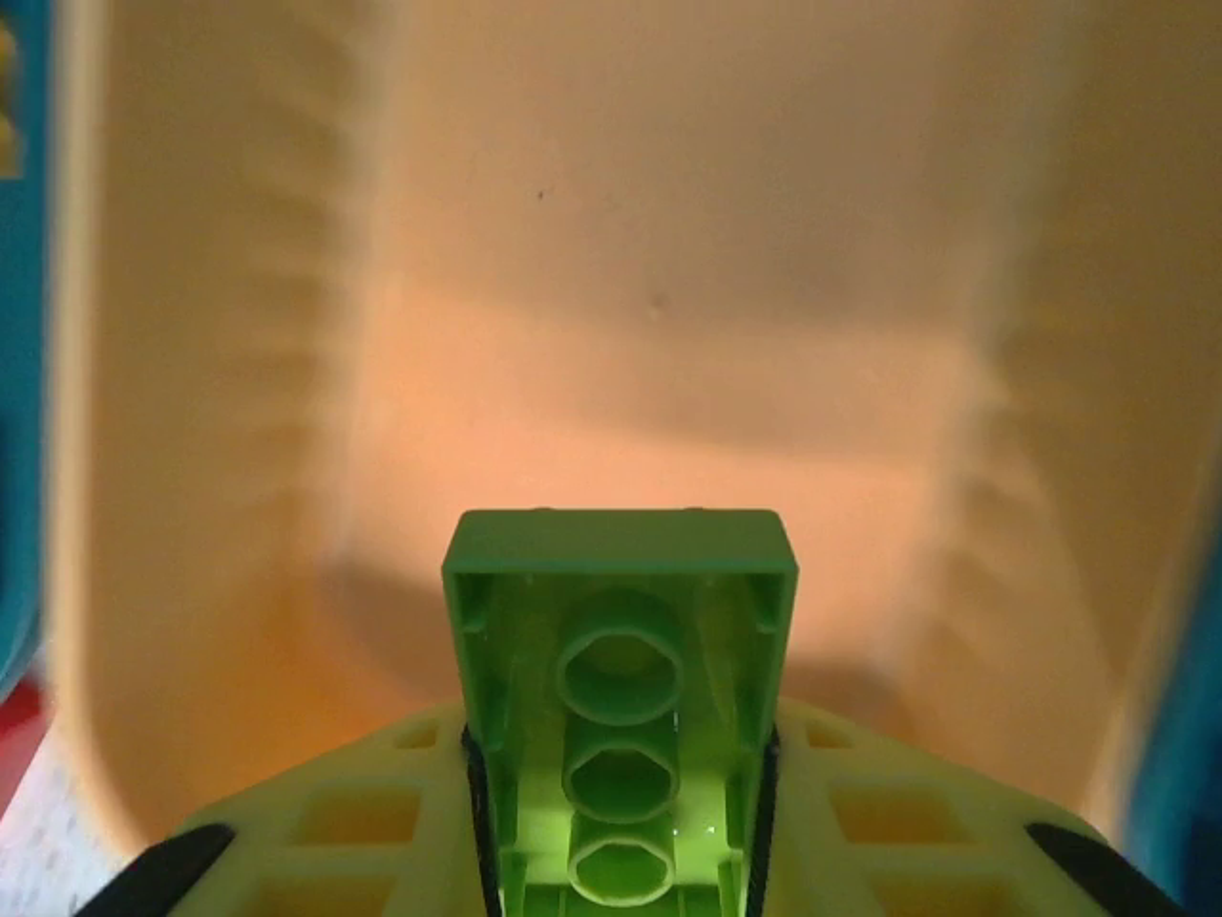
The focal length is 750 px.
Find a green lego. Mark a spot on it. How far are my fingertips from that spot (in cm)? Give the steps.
Where the fingertips would meet: pixel (624, 744), depth ~ 9.3 cm
Green lego: pixel (621, 635), depth ~ 7.4 cm
Ahead = object depth - fingertip depth = 7.4 - 9.3 = -1.9 cm
Right of the fingertips ~ -0.1 cm
Down from the fingertips ~ -1.8 cm
Distance = sqrt(ahead**2 + right**2 + down**2) = sqrt((-1.9)**2 + (-0.1)**2 + (-1.8)**2) = 2.6 cm
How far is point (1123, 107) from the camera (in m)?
0.125
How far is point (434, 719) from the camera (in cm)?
8.3
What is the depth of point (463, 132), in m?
0.155
